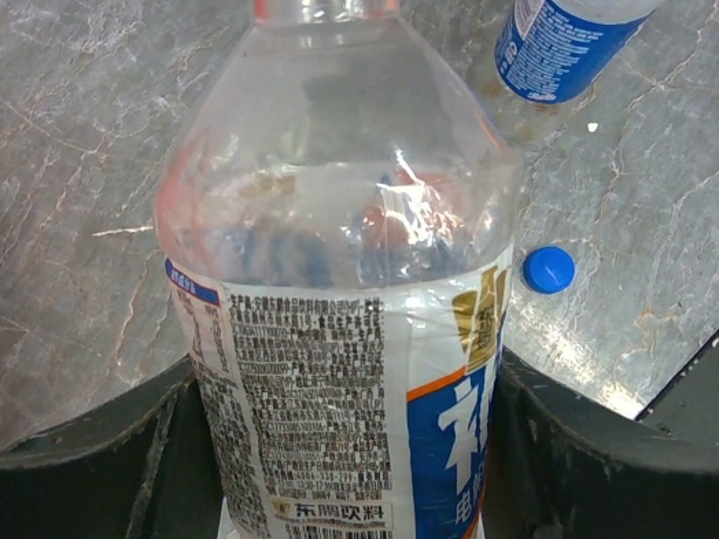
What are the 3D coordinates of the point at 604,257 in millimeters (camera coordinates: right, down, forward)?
(161, -8, 351)

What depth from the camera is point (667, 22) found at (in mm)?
372

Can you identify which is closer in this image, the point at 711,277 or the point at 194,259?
the point at 194,259

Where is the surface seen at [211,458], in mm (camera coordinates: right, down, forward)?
(-32, 41, 115)

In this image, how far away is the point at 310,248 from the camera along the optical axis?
79mm

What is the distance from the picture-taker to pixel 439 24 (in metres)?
0.374

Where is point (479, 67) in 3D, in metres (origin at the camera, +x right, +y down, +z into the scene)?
(0.083, -0.139, 0.369)

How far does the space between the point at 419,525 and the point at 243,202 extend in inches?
2.68

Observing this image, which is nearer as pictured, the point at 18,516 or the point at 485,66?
the point at 18,516

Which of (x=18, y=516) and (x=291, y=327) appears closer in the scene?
(x=18, y=516)

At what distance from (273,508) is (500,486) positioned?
1.89 inches

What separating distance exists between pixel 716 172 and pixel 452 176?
1.176 feet

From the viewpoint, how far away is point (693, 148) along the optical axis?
36.0 cm

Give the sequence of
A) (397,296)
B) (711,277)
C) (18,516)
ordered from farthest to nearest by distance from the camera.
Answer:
(711,277)
(397,296)
(18,516)

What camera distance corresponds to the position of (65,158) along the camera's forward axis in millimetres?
363

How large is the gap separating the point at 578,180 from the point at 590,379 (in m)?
0.131

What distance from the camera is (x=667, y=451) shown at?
0.074 meters

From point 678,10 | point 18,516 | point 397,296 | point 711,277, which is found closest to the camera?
point 18,516

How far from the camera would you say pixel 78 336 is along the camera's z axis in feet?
1.142

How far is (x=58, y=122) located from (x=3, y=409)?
0.194 metres

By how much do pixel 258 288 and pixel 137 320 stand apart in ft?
0.982

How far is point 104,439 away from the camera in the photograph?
0.076 metres

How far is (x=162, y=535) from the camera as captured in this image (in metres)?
0.086
